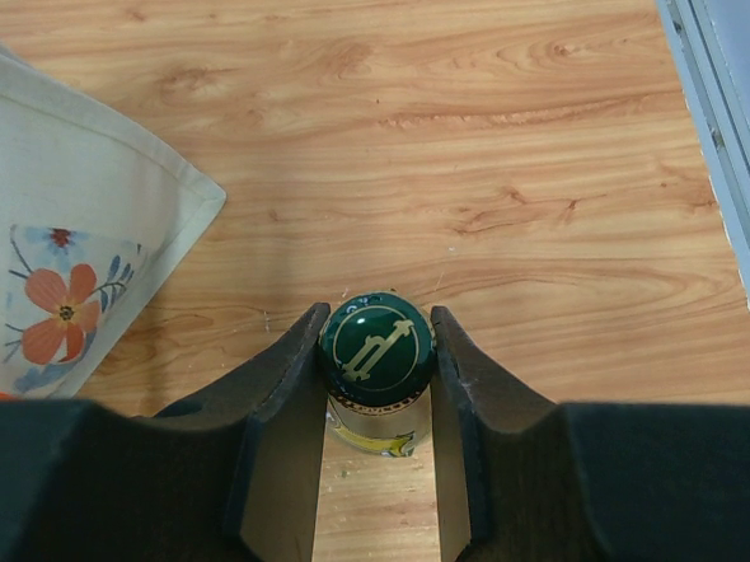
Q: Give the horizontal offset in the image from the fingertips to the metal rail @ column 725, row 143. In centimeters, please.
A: 25.0 centimeters right
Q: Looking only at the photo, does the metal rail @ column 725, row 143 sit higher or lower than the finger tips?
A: higher
